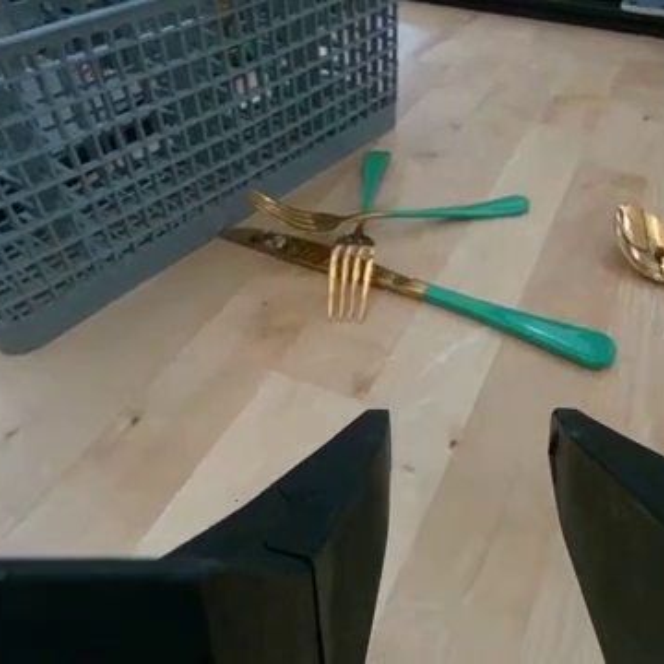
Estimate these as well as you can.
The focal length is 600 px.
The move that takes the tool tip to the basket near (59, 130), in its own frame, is 16.6 cm left, 5.3 cm up and 17.4 cm forward.
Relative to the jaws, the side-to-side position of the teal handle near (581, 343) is 6.6 cm right.
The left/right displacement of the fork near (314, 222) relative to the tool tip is 7.1 cm left.
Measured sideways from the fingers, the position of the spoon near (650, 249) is 11.5 cm right.
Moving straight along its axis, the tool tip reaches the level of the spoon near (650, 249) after 22.7 cm.
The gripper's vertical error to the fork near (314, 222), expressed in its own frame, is 0.2 cm up.
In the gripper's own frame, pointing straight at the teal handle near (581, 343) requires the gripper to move down.
